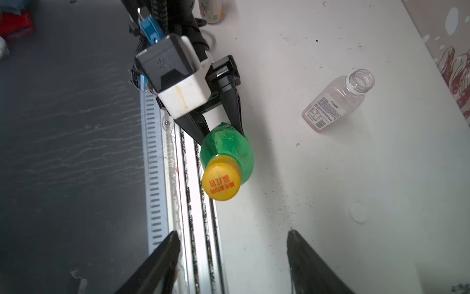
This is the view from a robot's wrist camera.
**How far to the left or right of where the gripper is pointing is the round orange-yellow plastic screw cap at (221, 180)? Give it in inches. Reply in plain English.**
Measured sideways from the fingers, the position of the round orange-yellow plastic screw cap at (221, 180) is 0.4 in left.

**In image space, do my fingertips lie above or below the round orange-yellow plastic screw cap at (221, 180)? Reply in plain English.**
In the image, the fingertips are below the round orange-yellow plastic screw cap at (221, 180).

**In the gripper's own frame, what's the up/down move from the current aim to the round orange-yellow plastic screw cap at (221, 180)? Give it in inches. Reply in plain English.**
In the gripper's own frame, the round orange-yellow plastic screw cap at (221, 180)'s up/down displacement from the approach line is 0.5 in up.

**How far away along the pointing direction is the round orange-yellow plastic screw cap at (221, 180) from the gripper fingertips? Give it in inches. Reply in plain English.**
Moving straight along its axis, the tool tip reaches the level of the round orange-yellow plastic screw cap at (221, 180) after 1.3 in.

